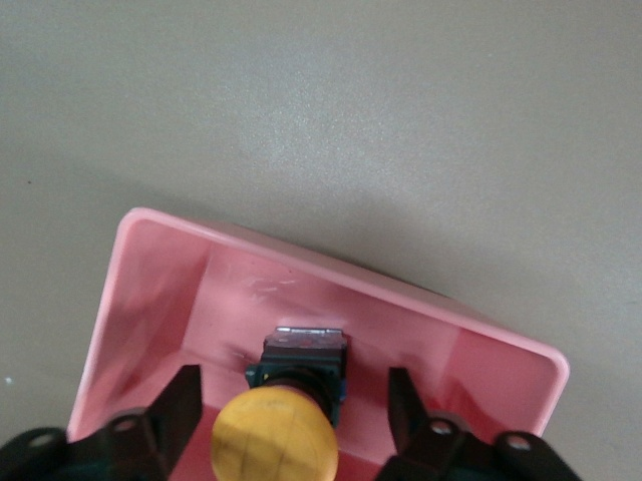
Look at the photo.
the pink bin at <150, 302> target offset from fingertips: 0.054 meters left, 0.039 meters up and 0.013 meters back.
gripper tip distance to the yellow button at <278, 441>: 0.053 meters.
